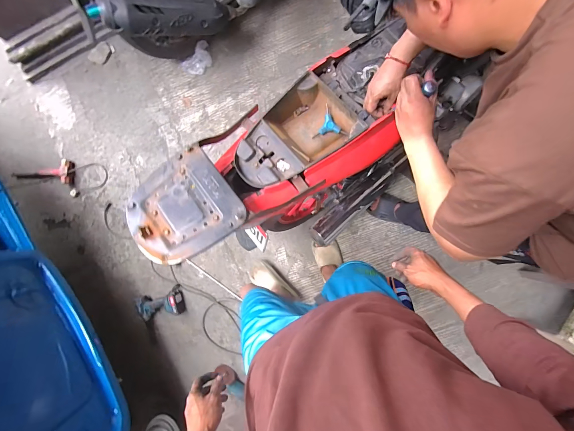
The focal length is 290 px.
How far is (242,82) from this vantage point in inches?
58.70

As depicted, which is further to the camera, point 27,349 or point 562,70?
point 27,349

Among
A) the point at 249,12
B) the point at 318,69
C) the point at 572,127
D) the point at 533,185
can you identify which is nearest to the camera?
the point at 572,127

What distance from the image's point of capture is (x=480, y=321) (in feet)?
1.522

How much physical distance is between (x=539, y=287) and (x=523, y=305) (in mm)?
110

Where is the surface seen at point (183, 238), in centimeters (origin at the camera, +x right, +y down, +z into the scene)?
(-22.4, 4.9, 62.2)

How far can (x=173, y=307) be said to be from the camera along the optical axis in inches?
55.83

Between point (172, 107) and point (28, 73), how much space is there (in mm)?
887

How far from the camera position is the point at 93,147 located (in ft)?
5.238

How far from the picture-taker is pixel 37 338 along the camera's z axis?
1150mm

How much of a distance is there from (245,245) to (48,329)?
2.911 feet

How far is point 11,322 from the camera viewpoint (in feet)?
3.453

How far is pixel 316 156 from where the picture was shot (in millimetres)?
759

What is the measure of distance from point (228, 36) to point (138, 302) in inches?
58.18

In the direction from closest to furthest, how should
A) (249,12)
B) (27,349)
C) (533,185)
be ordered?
(533,185), (27,349), (249,12)

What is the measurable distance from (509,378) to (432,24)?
49.5 cm

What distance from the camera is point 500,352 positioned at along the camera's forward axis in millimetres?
425

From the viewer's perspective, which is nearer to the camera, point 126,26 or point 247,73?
point 126,26

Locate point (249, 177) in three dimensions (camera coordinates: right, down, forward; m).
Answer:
(-0.094, -0.095, 0.717)

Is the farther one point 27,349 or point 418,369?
point 27,349

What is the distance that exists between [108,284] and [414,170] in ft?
5.354

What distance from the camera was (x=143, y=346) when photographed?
1.498m

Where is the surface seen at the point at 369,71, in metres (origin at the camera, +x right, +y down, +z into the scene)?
(0.215, -0.375, 0.748)
